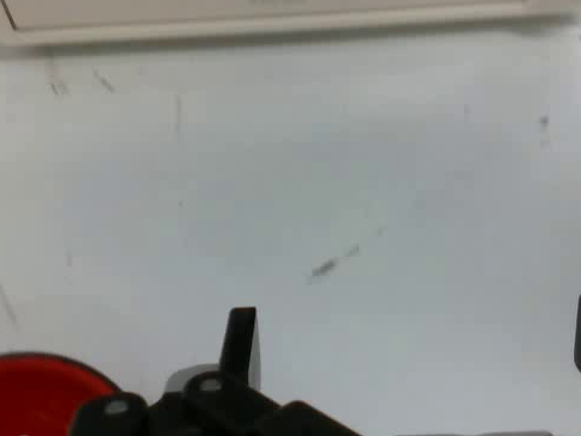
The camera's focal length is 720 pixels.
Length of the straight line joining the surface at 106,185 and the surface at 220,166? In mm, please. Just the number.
86
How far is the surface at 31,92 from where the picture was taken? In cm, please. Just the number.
58.6
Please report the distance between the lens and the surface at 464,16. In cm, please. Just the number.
60.3
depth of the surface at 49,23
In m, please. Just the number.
0.569
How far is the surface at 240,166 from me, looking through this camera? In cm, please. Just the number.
55.8
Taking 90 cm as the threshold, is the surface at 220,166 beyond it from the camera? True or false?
False.
